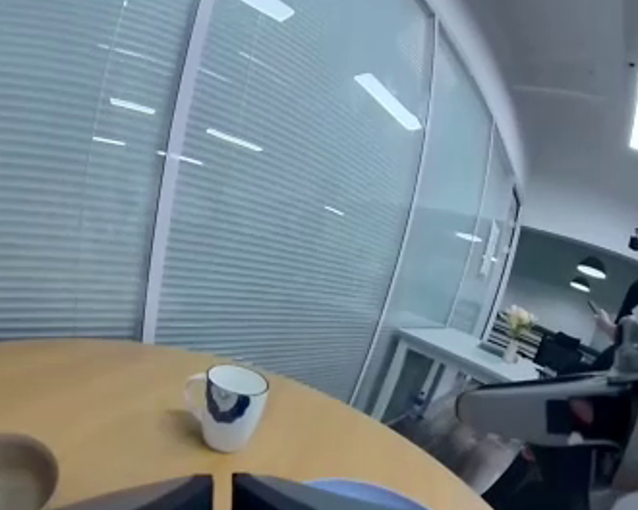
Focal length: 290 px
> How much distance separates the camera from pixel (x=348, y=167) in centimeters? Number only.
103.3
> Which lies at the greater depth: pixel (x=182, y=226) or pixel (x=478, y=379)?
pixel (x=478, y=379)
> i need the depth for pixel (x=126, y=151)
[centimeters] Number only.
52.6
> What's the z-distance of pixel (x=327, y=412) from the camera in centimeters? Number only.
47.8
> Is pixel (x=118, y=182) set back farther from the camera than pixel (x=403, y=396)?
no
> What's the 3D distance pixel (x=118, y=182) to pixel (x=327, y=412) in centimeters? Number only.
61.8
